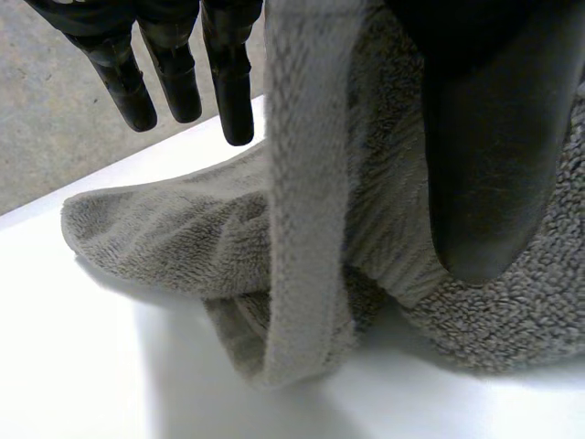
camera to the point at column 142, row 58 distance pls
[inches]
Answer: Depth: 23.0 inches.
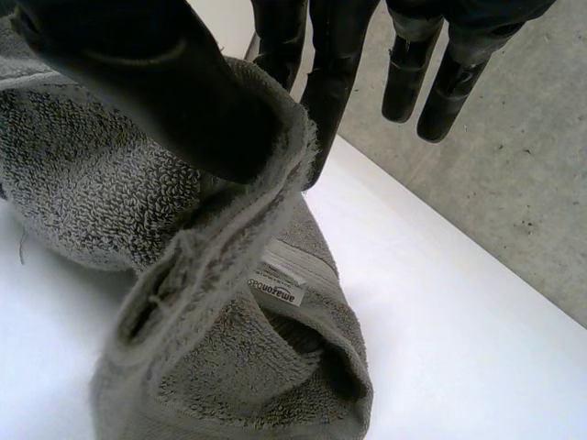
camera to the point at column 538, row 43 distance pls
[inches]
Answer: Depth: 21.8 inches.
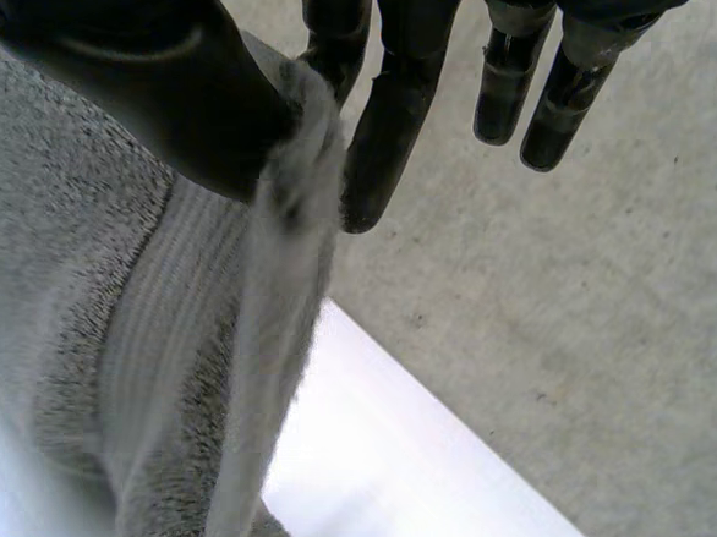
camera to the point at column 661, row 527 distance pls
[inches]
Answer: Depth: 23.6 inches.
